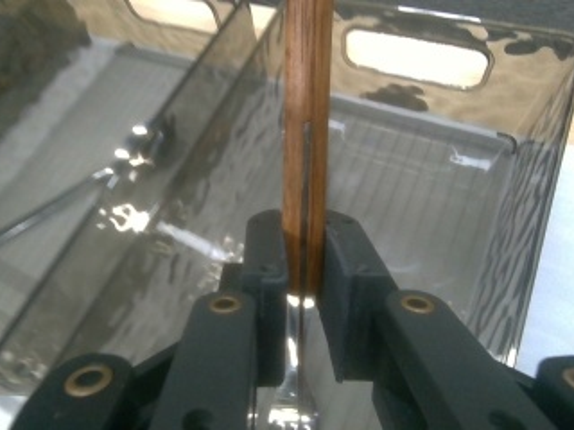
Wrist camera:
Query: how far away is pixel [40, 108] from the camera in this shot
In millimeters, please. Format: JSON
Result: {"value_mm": 314}
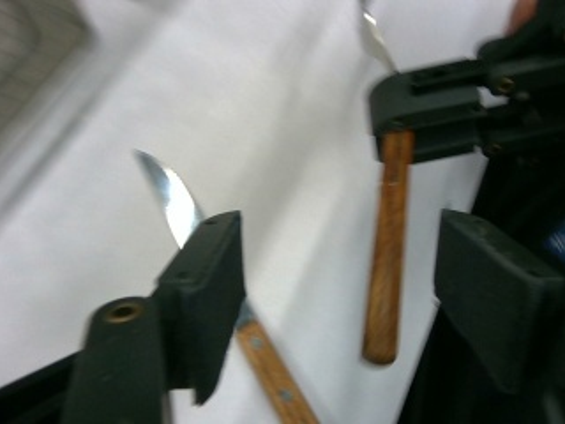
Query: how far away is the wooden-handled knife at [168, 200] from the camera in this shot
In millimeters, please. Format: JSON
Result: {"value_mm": 208}
